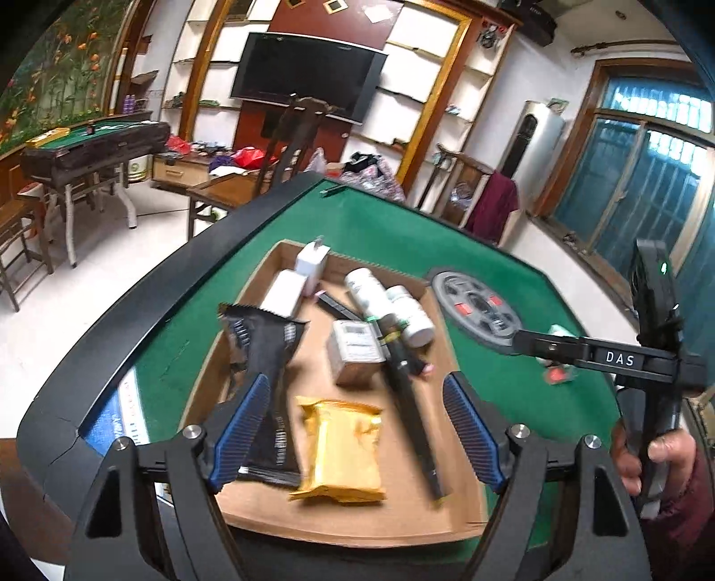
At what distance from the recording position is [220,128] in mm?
2047

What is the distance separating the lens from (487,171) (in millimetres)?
1230

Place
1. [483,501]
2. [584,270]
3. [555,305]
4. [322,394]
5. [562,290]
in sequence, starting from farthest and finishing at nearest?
[562,290] → [584,270] → [555,305] → [322,394] → [483,501]

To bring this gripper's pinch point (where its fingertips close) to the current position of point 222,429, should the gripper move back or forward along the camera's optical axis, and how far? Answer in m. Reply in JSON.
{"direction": "back", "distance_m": 0.059}

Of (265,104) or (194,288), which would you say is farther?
(265,104)

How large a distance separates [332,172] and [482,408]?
222.5 cm

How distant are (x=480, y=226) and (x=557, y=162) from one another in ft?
4.071

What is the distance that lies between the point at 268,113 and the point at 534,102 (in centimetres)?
221.6

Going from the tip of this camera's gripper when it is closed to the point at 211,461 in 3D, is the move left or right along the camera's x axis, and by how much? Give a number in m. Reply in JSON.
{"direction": "left", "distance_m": 0.042}

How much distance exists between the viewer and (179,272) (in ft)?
0.882

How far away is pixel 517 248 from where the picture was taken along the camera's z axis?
2.022 m

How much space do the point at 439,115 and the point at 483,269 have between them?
6.163 feet

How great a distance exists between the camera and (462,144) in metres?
1.862

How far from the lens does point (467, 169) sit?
50.16 inches

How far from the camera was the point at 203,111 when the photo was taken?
75.63 inches

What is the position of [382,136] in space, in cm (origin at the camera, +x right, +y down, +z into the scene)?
(22.0, -140.0, 203.9)

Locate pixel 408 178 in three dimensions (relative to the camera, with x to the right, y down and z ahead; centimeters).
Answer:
(44.1, -103.9, 215.7)

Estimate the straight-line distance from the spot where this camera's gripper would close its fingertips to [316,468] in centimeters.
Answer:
7.1

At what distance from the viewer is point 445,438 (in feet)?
0.711

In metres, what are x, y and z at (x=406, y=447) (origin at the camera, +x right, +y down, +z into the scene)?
(0.042, 0.123, 0.206)

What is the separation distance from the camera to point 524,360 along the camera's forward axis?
380mm

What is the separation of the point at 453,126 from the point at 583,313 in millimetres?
1755

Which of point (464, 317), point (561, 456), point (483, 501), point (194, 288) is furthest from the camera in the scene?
point (464, 317)

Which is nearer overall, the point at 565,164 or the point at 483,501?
the point at 483,501

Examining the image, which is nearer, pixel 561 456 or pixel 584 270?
pixel 561 456

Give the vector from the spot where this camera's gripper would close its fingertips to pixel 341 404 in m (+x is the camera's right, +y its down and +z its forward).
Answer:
(-0.011, 0.043, 0.065)

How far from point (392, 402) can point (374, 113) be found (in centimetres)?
237.3
